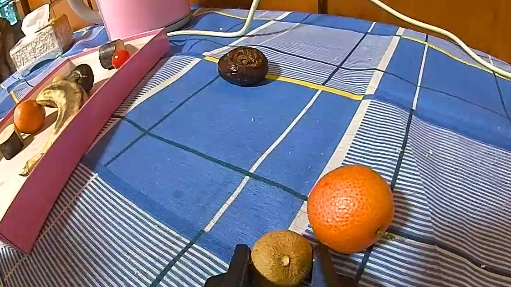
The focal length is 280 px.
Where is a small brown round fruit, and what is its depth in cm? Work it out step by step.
Location: (282, 254)
Edge pixels: (262, 236), (304, 277)
Span in pixels = √((304 − 262)² + (277 − 236)²) = 59 px
Physical span ≈ 2.4 cm
Depth = focal length × physical span / span in pixels = 280 × 2.4 / 59 = 11.4 cm
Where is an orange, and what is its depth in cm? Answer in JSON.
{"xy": [350, 209], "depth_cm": 10.4}
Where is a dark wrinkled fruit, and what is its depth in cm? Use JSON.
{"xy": [244, 65], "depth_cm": 21.8}
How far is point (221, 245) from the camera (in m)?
0.130
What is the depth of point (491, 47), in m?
0.287
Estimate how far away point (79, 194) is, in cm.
15.1
